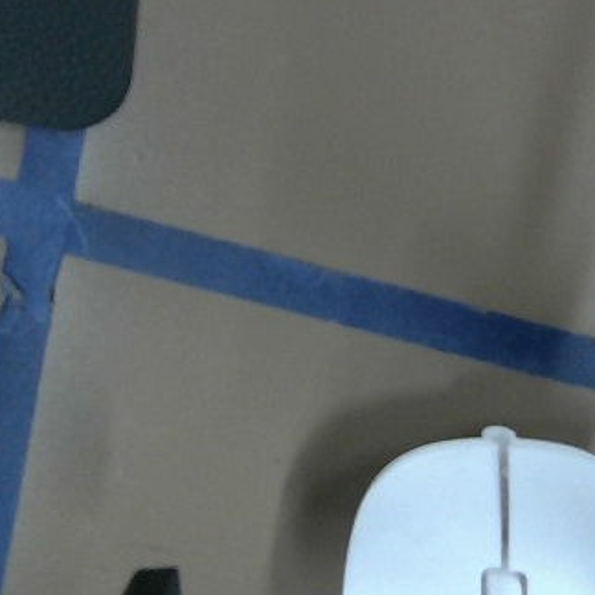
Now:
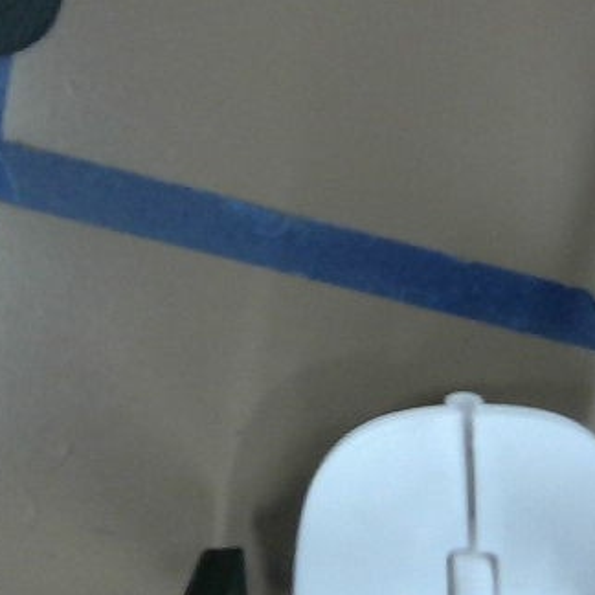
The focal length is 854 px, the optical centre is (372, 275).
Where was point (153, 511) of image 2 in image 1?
[198, 530]
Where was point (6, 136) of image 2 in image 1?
[78, 199]
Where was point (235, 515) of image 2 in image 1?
[277, 533]
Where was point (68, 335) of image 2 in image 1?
[127, 372]
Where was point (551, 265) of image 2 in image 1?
[560, 315]
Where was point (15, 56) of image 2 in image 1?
[88, 130]
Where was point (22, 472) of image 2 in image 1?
[83, 494]
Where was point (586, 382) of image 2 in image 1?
[591, 420]
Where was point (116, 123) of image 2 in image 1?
[175, 188]
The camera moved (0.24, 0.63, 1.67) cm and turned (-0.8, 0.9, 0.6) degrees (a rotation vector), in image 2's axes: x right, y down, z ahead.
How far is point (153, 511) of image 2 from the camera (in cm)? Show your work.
Match in image 1: (198, 530)
Lens distortion: small
With the camera's turn undone = (198, 530) rotated by (0.8, -0.9, -0.6) degrees = (187, 520)
Disparity in x = 187 - 153 = 34 px
Pixels from centre = 187 - 372 = -185 px
Depth = (focal length · move right - pixels from centre · move ahead) / disparity = (854 · 0.24 - (-185) · 1.67) / 34 = (204.96 - (-308.95)) / 34 = 513.91 / 34 = 15.1 cm
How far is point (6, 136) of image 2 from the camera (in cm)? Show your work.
Match in image 1: (78, 199)
Lens distortion: small
With the camera's turn undone = (78, 199) rotated by (0.8, -0.9, -0.6) degrees = (62, 190)
Disparity in x = 62 - 6 = 56 px
Pixels from centre = 62 - 372 = -310 px
Depth = (focal length · move right - pixels from centre · move ahead) / disparity = (854 · 0.24 - (-310) · 1.67) / 56 = (204.96 - (-517.7)) / 56 = 722.66 / 56 = 12.9 cm
